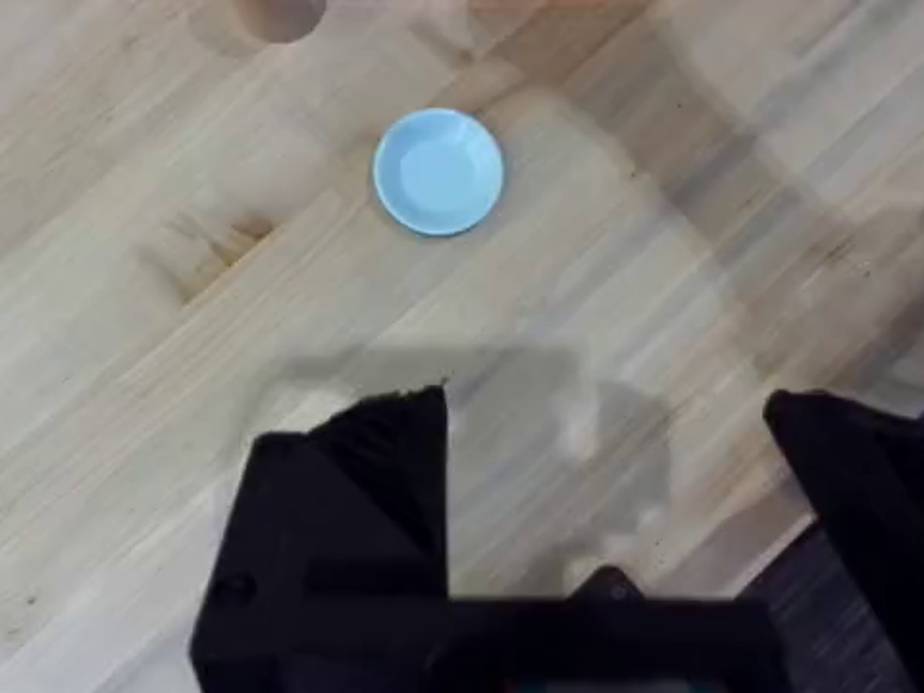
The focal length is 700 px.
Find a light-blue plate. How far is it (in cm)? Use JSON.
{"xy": [439, 170], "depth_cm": 43.5}
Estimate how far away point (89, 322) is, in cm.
41.8
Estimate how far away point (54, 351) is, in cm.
41.6
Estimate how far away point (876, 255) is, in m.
0.457
